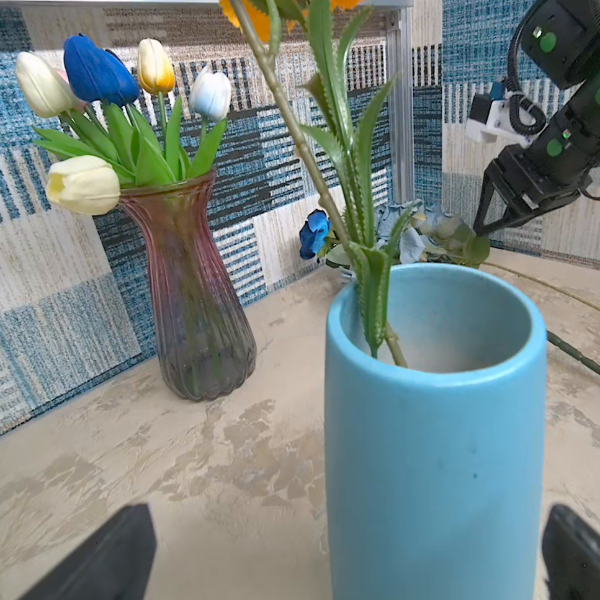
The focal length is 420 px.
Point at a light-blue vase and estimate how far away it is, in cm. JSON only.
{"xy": [434, 444], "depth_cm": 11.3}
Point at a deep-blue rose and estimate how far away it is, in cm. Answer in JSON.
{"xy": [316, 232], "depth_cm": 68.4}
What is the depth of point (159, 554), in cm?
30.8
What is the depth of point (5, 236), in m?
0.435
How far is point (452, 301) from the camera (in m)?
0.166
